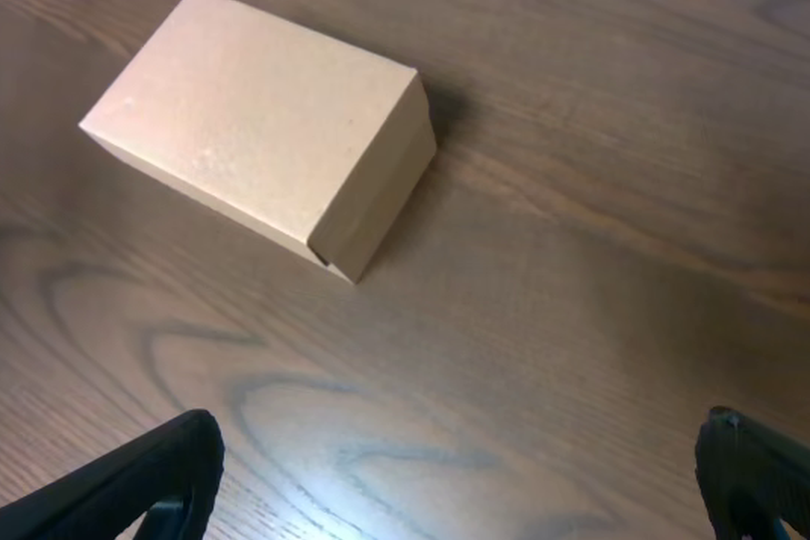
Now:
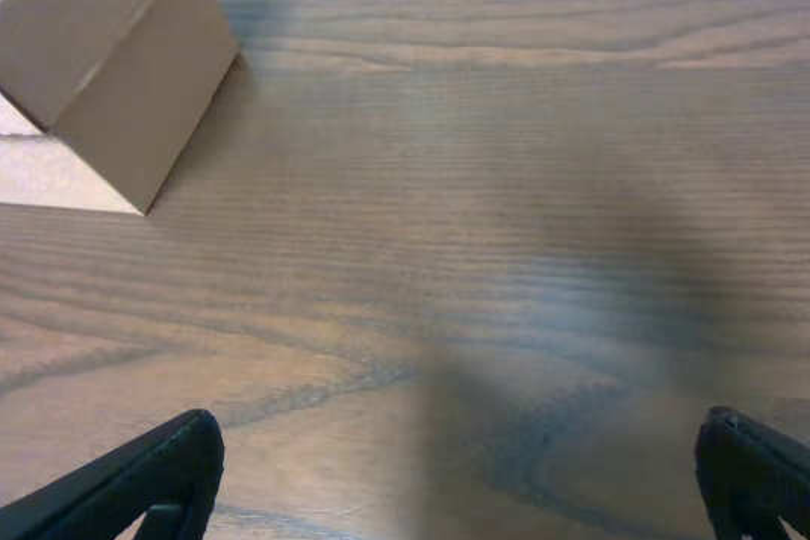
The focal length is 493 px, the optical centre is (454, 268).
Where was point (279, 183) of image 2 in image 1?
[445, 293]
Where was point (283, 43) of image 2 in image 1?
[471, 155]
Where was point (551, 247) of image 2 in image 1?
[606, 414]
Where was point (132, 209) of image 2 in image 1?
[348, 280]
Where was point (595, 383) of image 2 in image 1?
[598, 512]
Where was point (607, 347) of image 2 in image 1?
[614, 494]
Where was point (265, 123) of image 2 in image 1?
[444, 234]
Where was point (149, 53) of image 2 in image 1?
[386, 191]
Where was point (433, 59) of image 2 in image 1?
[578, 219]
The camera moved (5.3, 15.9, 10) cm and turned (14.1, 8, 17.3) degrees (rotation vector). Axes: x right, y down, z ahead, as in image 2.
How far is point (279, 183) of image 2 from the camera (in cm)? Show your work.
Same point in image 1: (445, 293)
Lens distortion: small
Without the rotation = (445, 293) rotated by (-14.1, -8, -17.3) degrees = (402, 430)
Parallax in y = 430 - 183 = 247 px
Pixels from centre = 430 - 268 = 162 px
Depth = (focal length · move down - pixels from centre · move ahead) / parallax = (493 · 15.9 - 162 · 10) / 247 = (7838.7 - 1620) / 247 = 6218.7 / 247 = 25.2 cm
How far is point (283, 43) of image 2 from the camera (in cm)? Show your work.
Same point in image 1: (471, 155)
Lens distortion: small
Without the rotation = (471, 155) rotated by (-14.1, -8, -17.3) degrees = (387, 287)
Parallax in y = 287 - 43 = 244 px
Pixels from centre = 287 - 268 = 19 px
Depth = (focal length · move down - pixels from centre · move ahead) / parallax = (493 · 15.9 - 19 · 10) / 244 = (7838.7 - 190) / 244 = 7648.7 / 244 = 31.3 cm
